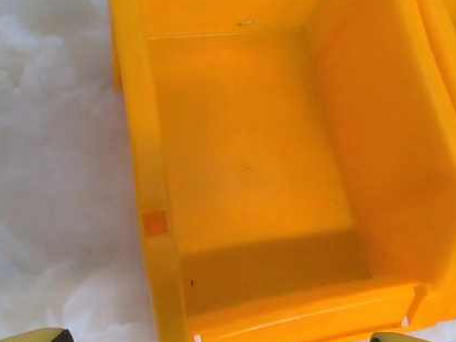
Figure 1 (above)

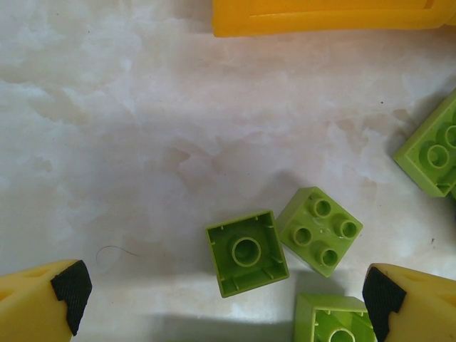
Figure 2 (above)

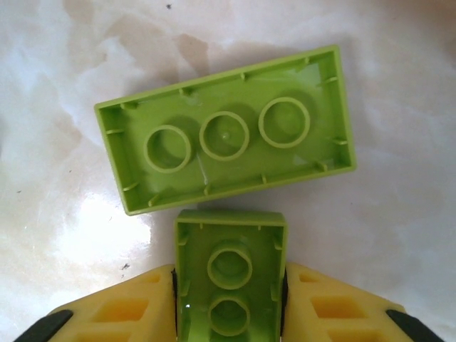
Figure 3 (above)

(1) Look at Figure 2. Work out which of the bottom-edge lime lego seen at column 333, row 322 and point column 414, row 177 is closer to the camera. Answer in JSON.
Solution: {"estimate": "bottom-edge lime lego seen at column 333, row 322"}
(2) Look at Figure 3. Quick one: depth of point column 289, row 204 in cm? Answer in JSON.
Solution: {"estimate_cm": 9.0}
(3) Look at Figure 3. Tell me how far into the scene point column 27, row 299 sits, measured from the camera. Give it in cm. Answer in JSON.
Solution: {"estimate_cm": 10.3}
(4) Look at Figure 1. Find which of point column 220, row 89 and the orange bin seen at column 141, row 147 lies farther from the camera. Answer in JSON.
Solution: {"estimate": "point column 220, row 89"}
